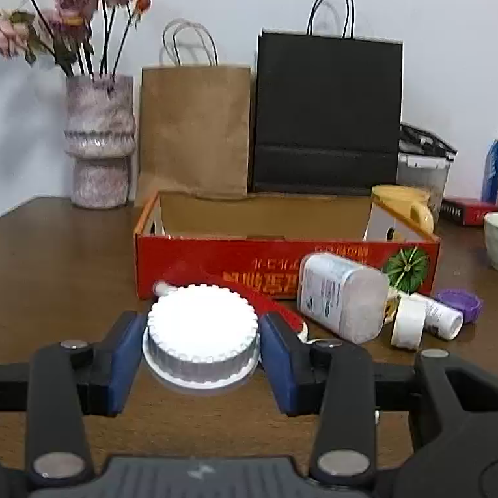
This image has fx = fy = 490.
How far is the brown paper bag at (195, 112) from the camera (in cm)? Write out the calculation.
Physical size ≈ 20.5 cm
Endpoints: (140, 110), (249, 114)
Apparent size = √((249 − 140)² + (114 − 110)²) = 109 px
Distance from the camera = focal length × physical size ÷ apparent size = 490 × 20.5 ÷ 109 = 92.2 cm
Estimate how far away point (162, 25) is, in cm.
90.2
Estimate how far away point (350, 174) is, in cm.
81.9
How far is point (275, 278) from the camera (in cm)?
49.5
